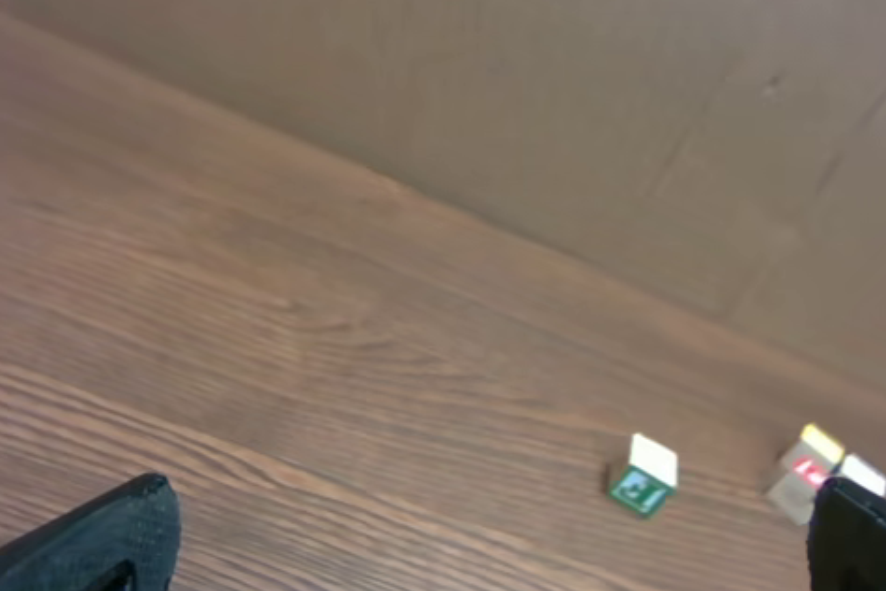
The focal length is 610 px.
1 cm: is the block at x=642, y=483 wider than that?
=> yes
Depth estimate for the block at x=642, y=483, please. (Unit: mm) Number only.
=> 350
